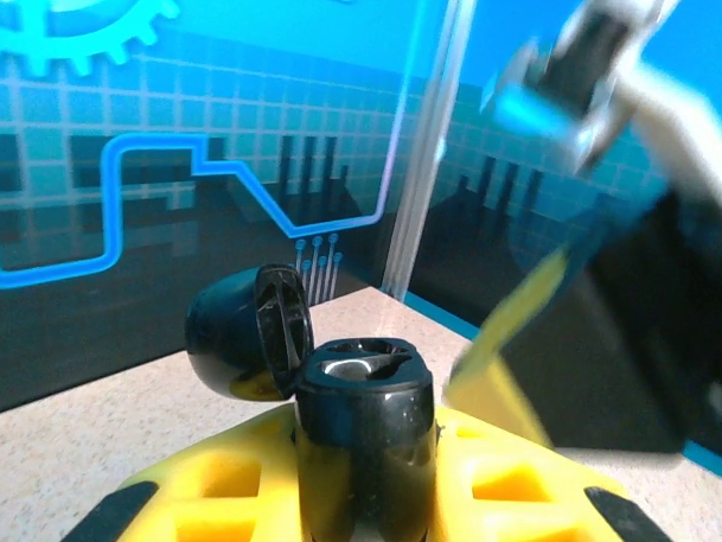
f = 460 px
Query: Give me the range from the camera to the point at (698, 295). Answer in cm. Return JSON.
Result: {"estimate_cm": 11.7}
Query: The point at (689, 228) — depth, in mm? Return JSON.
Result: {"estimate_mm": 118}
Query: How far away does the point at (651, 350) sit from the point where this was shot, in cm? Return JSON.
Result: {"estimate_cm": 12.3}
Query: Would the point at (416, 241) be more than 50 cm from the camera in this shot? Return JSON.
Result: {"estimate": true}
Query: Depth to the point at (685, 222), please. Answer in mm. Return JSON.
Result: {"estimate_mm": 120}
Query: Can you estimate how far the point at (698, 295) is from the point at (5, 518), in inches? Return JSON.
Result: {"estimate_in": 20.4}
